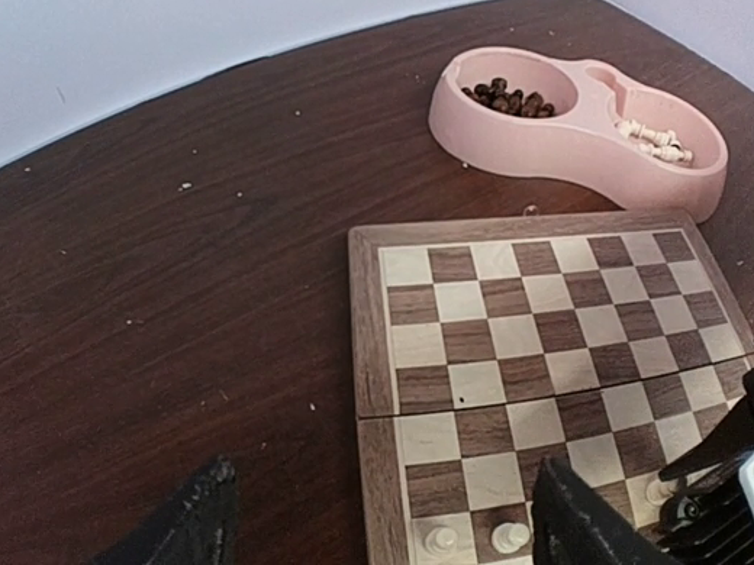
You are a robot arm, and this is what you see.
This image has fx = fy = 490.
1. Between the board at 582,339 and the pink double bowl at 576,145, which lies closer to the gripper fingers?
board
